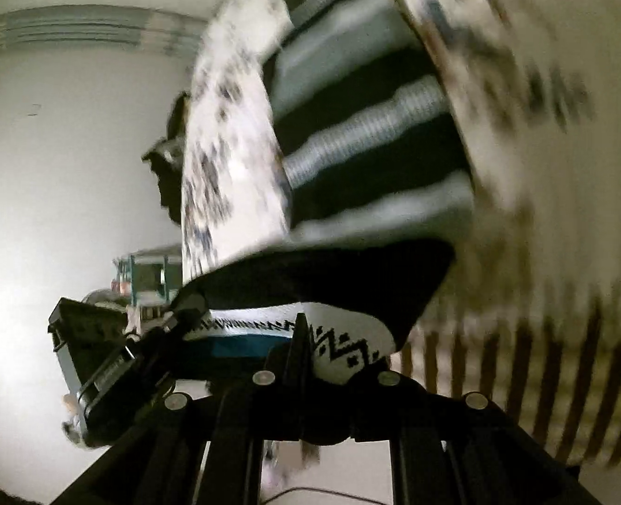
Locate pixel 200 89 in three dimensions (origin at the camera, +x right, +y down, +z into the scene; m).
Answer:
(-0.305, -0.440, 0.658)

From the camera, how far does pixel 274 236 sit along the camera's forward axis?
420 millimetres

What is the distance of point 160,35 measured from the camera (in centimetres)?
149.2

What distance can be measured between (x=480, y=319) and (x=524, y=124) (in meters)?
0.172

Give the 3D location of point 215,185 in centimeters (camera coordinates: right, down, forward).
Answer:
(-19.6, -13.7, 56.7)

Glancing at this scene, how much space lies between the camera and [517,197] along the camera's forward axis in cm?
18.6

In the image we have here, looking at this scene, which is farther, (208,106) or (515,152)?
(208,106)

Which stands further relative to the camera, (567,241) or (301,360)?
(567,241)

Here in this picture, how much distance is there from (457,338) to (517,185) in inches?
5.71

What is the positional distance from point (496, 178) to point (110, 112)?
205.7cm

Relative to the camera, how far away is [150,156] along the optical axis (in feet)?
4.954

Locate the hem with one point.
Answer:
(351, 342)

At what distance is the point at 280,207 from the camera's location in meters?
0.404

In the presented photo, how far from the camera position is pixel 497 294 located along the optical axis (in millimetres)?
205

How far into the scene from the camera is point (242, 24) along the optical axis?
504mm

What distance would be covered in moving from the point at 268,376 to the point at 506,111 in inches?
10.17

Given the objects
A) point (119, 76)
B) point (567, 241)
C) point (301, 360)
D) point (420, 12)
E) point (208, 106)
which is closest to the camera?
point (301, 360)

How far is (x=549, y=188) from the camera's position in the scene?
0.541 ft
